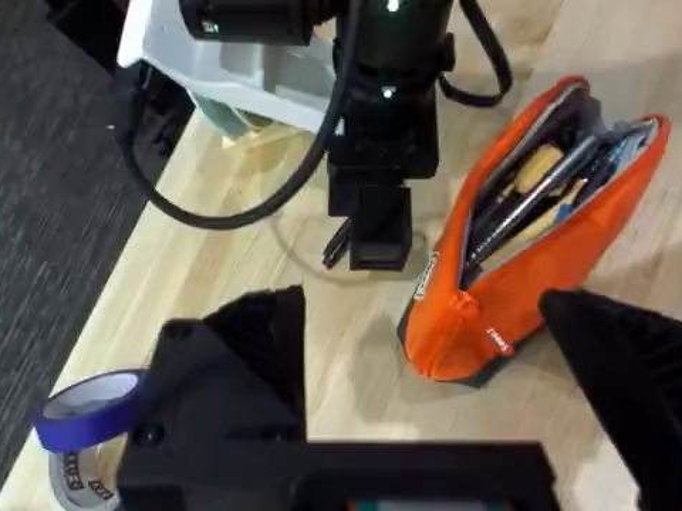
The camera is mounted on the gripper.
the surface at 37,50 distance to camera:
2.015 meters
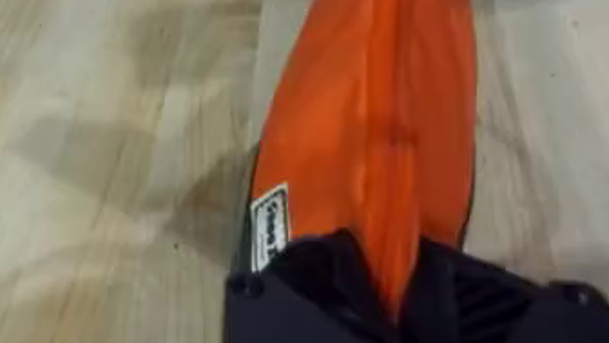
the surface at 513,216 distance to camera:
0.312 meters
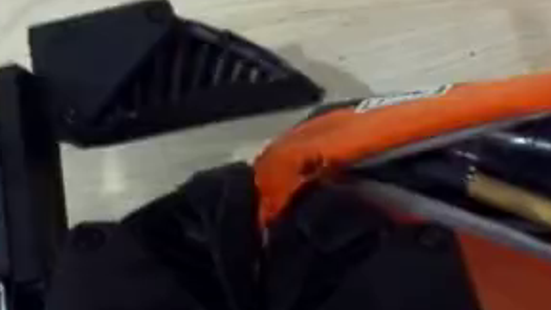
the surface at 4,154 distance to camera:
0.225 meters
